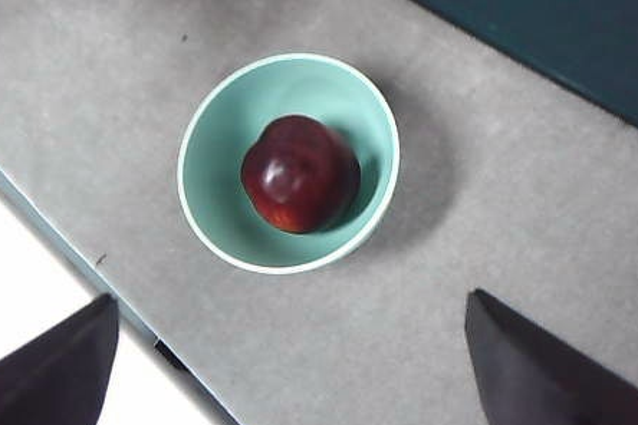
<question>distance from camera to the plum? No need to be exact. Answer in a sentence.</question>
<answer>The distance between the camera and the plum comes out to 32 centimeters.</answer>
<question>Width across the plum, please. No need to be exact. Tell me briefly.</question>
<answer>Edge to edge, the plum spans 6 centimeters.</answer>
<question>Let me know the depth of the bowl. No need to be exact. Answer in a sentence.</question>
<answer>Along the camera's viewing axis, the bowl is 35 centimeters out.</answer>
